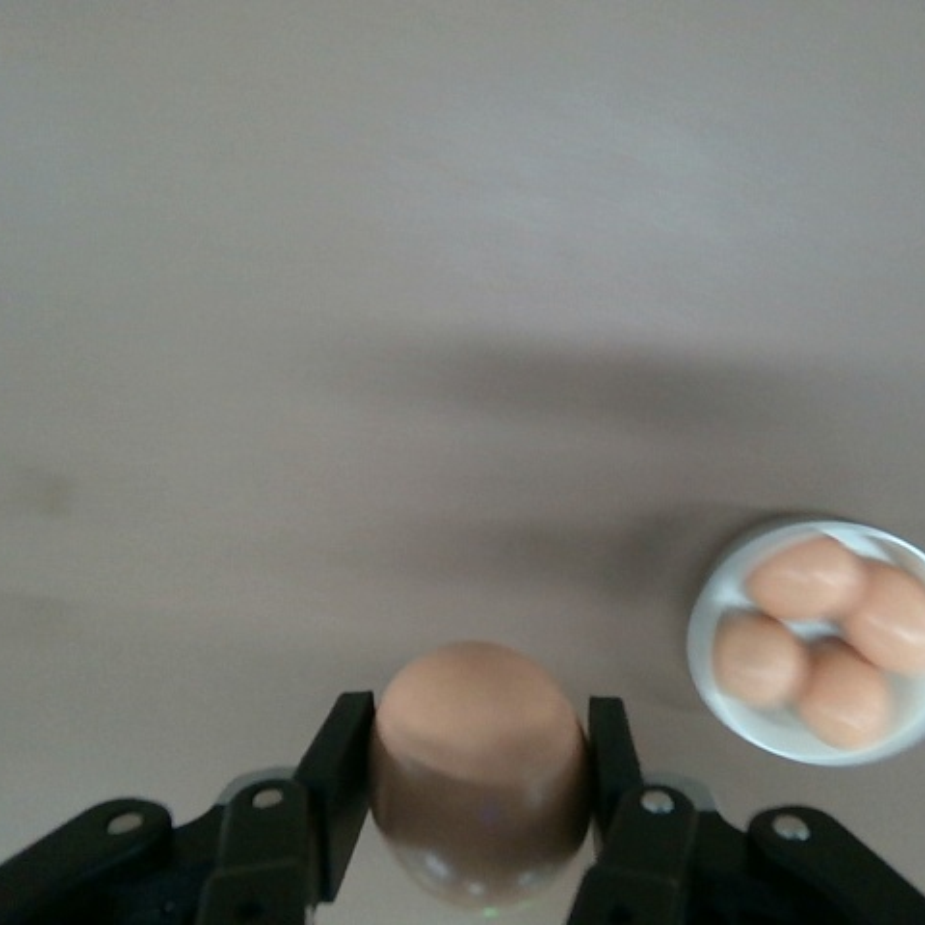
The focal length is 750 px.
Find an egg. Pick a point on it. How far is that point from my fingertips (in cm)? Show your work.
Where the fingertips would meet: at (485, 737), depth ≈ 16.4 cm
Egg: at (810, 579), depth ≈ 32.9 cm
Forward = object depth − fingertip depth = 32.9 − 16.4 = 16.5 cm
Right of the fingertips ≈ 13.3 cm
Down from the fingertips ≈ -1.0 cm
Straight-line distance = √(forward² + right² + down²) = √(16.5² + 13.3² + (-1.0)²) = 21.2 cm
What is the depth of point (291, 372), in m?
0.377
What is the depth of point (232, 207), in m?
0.359
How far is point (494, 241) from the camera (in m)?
0.351
